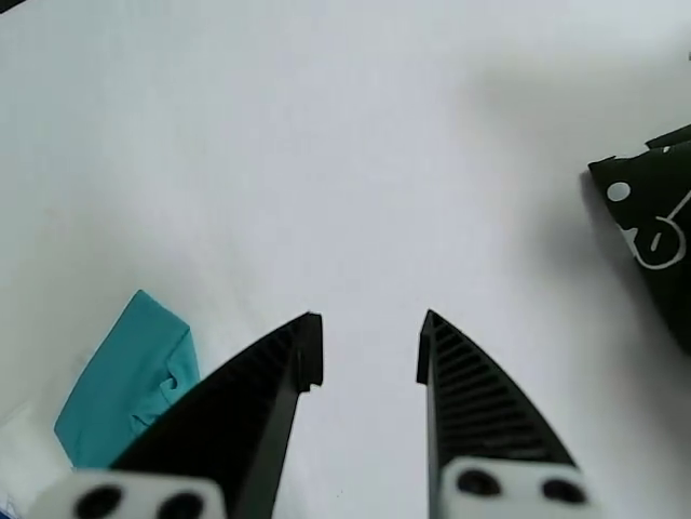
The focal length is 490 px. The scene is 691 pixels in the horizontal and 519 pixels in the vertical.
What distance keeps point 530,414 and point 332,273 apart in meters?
0.207

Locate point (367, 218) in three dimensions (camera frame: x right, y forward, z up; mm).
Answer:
(20, 292, 20)

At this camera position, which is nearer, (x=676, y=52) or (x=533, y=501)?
(x=533, y=501)

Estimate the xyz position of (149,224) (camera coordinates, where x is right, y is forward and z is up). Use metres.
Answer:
(-0.118, 0.315, 0.019)

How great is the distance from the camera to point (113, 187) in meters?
0.318

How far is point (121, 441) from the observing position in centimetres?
31.4

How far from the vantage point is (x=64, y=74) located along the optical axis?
0.324 metres

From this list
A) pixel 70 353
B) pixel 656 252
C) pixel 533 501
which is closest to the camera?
pixel 533 501

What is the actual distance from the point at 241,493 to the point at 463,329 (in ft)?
0.736

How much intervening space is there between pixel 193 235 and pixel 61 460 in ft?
0.572

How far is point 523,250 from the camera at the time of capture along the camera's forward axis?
27.6 cm

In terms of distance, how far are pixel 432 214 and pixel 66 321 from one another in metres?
0.247

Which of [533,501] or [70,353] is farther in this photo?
[70,353]

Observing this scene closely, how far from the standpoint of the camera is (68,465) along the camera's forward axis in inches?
12.72

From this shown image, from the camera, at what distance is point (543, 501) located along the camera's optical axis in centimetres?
7.2

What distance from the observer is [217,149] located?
0.306m

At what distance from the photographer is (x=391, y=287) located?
28.9 centimetres

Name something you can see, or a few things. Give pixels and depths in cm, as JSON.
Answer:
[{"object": "teal shirt", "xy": [124, 378], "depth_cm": 31.4}]
